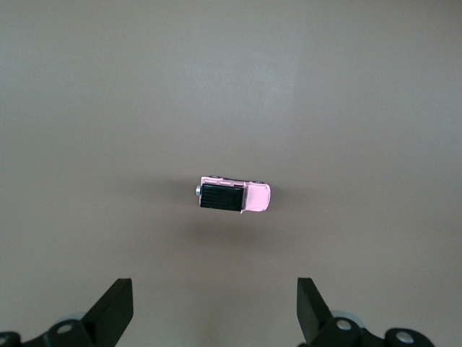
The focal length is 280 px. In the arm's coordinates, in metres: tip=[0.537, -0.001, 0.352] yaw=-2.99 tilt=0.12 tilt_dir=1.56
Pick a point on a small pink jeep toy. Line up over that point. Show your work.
Small pink jeep toy: pixel (219, 193)
Where the gripper would land: (231, 171)
Offset right in the picture ≈ -0.020 m
Offset up in the picture ≈ -0.029 m
Picture right, in the arm's axes = (cos(yaw), sin(yaw)) = (cos(-2.99), sin(-2.99)) = (-0.989, -0.151)
Picture up, in the arm's axes = (-sin(yaw), cos(yaw)) = (0.151, -0.989)
Move = offset right * picture right + offset up * picture up = -0.020 * (-0.989, -0.151) + (-0.029) * (0.151, -0.989) = (0.015, 0.032) m
Goal = tip + move = (0.537, -0.001) + (0.015, 0.032) = (0.552, 0.031) m
Length of the move = sqrt(0.015^2 + 0.032^2) = 0.035 m
Lined up already (within 0.02 m)? 0.035 >= 0.02, so no
